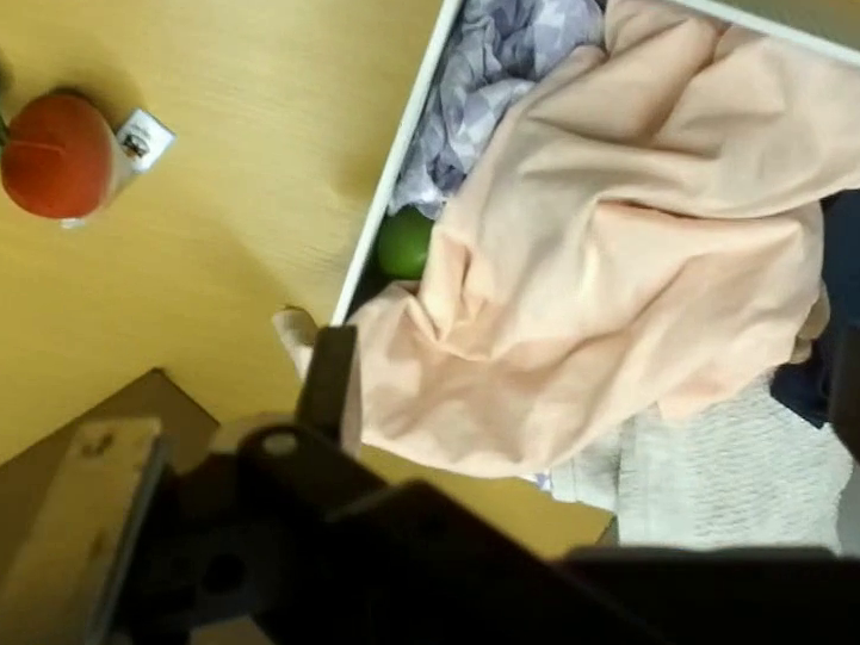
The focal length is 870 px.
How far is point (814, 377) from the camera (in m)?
0.51
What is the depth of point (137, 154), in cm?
59.8
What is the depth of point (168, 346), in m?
0.69
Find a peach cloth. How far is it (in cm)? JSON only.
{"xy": [638, 254], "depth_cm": 46.4}
